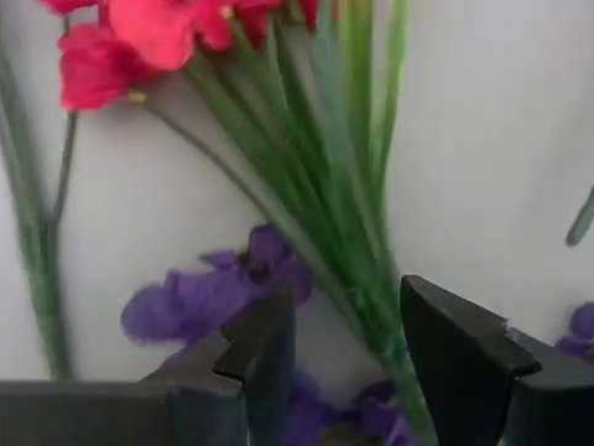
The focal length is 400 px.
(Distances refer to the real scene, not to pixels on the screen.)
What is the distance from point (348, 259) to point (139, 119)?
8.2cm

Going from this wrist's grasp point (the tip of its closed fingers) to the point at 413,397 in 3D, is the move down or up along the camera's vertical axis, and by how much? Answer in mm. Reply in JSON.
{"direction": "down", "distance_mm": 39}

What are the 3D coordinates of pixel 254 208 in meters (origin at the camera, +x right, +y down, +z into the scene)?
(-0.014, -0.005, 0.136)

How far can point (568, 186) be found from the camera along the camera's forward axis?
150 mm

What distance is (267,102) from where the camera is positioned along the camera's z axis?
0.432 feet

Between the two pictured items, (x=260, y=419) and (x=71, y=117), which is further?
(x=71, y=117)

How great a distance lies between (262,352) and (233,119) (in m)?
0.09

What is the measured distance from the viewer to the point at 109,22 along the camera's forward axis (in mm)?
103

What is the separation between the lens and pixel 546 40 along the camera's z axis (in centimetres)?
14.7

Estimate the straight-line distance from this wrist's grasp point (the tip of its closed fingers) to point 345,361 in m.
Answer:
0.04

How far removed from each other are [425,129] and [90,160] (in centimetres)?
11.4

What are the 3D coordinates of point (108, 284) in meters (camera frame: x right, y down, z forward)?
(-0.061, 0.020, 0.131)

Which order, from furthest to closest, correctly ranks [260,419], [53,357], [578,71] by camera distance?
[578,71], [53,357], [260,419]

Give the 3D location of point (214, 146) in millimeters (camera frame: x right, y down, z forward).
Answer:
(-27, -25, 133)

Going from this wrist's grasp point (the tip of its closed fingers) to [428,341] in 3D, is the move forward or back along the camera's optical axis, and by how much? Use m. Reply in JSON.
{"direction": "back", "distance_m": 0.024}

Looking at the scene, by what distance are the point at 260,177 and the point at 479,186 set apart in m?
0.08

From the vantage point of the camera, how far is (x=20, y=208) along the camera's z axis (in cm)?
12.7

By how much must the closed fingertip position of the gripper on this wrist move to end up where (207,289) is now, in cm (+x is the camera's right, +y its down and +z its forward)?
(-4.2, 0.1, 2.1)

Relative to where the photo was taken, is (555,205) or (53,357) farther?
(555,205)

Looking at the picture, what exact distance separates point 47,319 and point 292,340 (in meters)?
0.09

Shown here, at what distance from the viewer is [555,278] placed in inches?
5.90

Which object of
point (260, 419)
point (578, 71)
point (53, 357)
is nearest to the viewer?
point (260, 419)

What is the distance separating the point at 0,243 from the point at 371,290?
4.69 inches

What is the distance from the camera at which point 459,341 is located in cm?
7.1

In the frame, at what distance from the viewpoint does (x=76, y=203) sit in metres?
0.13

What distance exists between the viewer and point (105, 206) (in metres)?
0.13

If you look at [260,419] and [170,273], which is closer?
[260,419]
